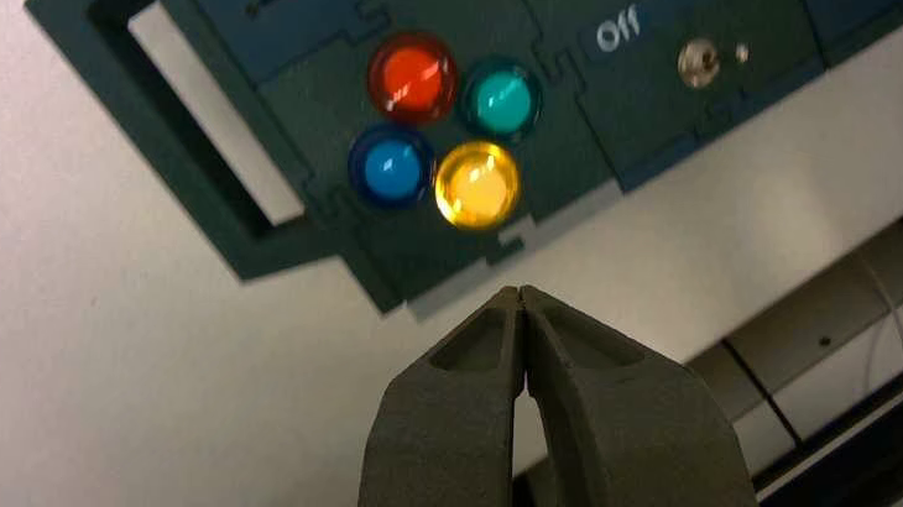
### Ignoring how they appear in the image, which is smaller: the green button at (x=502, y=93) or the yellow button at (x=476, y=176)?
the green button

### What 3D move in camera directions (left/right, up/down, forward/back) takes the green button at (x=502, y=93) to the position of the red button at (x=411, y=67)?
left: 3.2 cm, up: 0.8 cm, back: 0.6 cm

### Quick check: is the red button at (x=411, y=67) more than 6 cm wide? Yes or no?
no

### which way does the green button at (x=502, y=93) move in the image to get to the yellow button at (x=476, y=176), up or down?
down

